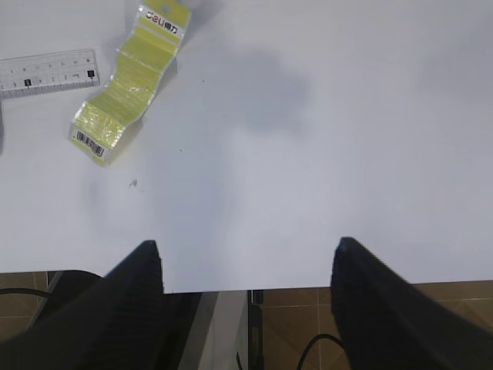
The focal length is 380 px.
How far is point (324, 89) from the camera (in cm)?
30.7
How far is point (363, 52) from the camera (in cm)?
30.2
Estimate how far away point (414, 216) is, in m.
0.316
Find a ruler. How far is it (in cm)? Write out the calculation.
Location: (45, 73)
Edges: (45, 55), (50, 91)
Apparent span = sqrt((50 - 45)**2 + (91 - 55)**2) = 36 px
Real span ~ 2.9 cm
Depth = focal length * real span / apparent span = 380 * 2.9 / 36 = 30.6 cm
